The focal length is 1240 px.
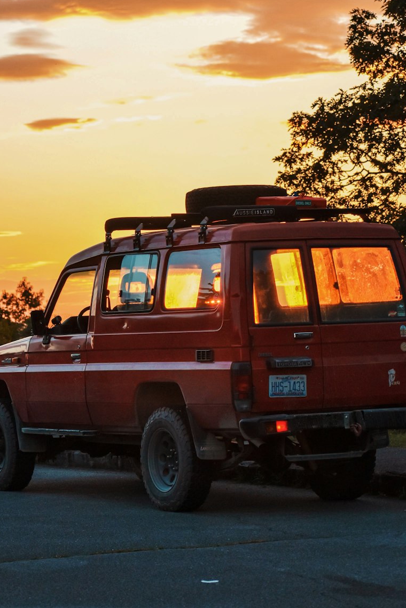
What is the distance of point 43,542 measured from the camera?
865 cm

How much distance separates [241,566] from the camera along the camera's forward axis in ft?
24.8

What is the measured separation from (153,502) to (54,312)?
2.55m

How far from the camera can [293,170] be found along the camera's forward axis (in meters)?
40.5

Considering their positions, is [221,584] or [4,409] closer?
[221,584]

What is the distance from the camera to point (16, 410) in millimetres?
12358

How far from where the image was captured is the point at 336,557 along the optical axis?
7.80m

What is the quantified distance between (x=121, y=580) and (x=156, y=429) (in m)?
3.24

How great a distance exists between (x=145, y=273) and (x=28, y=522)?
243 cm

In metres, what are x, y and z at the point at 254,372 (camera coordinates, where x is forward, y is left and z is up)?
(9.62, -0.40, -0.53)

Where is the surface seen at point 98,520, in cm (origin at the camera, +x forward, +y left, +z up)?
(978, 83, -171)

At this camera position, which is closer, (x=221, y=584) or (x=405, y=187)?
(x=221, y=584)

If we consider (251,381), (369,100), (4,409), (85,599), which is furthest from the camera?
(369,100)

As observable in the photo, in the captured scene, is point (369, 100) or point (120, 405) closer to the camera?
point (120, 405)

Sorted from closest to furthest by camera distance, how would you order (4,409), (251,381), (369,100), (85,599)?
(85,599)
(251,381)
(4,409)
(369,100)

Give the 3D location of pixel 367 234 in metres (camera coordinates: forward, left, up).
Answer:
(10.44, -1.39, 0.59)

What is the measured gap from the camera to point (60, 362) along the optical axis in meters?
11.7

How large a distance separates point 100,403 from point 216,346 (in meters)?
1.77

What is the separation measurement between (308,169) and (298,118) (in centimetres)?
181

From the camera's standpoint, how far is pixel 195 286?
10210 mm

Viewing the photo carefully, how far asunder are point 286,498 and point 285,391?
1.77 meters

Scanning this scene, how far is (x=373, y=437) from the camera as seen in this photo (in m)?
10.2

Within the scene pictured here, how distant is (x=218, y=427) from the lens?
9.79 m
